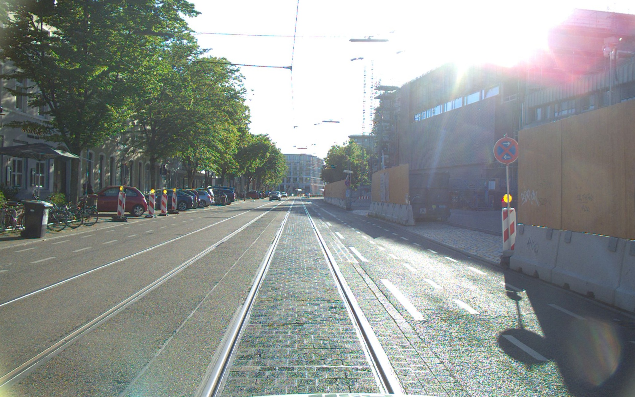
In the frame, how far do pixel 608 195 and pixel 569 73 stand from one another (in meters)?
55.4

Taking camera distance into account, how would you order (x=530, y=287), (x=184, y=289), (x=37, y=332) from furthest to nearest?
(x=530, y=287)
(x=184, y=289)
(x=37, y=332)

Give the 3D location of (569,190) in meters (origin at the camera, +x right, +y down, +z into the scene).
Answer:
(4.63, -0.09, 10.00)

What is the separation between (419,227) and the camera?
2476cm

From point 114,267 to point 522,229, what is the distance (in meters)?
8.73

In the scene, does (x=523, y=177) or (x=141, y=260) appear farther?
(x=523, y=177)

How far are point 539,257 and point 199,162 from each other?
39.4 m

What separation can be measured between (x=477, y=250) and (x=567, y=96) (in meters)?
39.8

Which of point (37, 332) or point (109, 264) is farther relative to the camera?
point (109, 264)

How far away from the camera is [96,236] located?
17.2 meters

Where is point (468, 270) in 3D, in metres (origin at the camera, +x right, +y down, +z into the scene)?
(3.13, 1.54, 11.45)

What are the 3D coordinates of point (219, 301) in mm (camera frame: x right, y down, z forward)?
(-1424, 1394, 7375)

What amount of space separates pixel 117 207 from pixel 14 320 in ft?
76.4

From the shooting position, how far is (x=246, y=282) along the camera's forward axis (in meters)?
9.00

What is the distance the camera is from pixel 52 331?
5569mm

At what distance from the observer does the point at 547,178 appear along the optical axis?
35.7 ft

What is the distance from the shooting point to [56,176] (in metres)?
31.6

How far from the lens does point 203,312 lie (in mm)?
6680

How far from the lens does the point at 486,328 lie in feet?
20.9

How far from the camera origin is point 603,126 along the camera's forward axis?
29.1 ft

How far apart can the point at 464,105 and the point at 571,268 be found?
62.0m

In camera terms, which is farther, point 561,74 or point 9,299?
point 561,74

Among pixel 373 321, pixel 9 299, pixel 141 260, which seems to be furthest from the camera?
pixel 141 260
